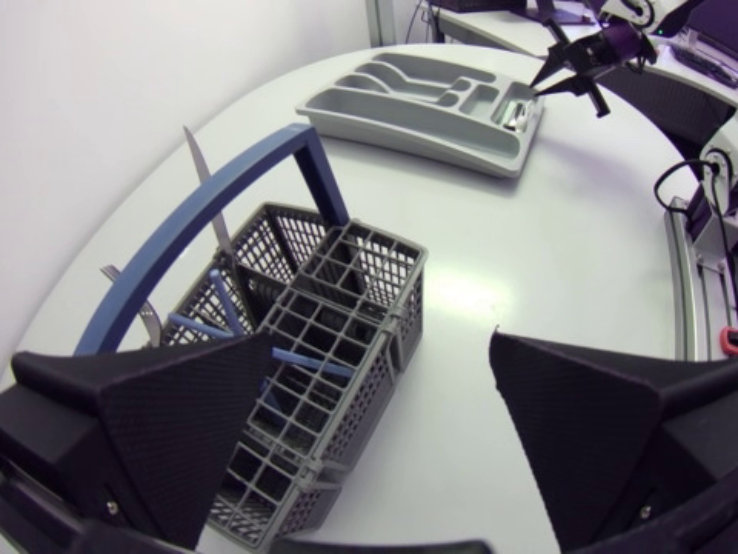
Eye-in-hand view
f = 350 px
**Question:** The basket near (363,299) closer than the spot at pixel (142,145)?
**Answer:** yes

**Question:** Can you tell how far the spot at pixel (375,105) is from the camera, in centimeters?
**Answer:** Maybe 52.0 cm.

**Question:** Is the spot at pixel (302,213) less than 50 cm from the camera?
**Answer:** yes

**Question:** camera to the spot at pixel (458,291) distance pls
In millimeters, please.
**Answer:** Looks like 346 mm.

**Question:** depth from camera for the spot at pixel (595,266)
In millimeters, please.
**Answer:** Around 334 mm.

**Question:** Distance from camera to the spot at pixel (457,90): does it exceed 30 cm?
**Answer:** yes

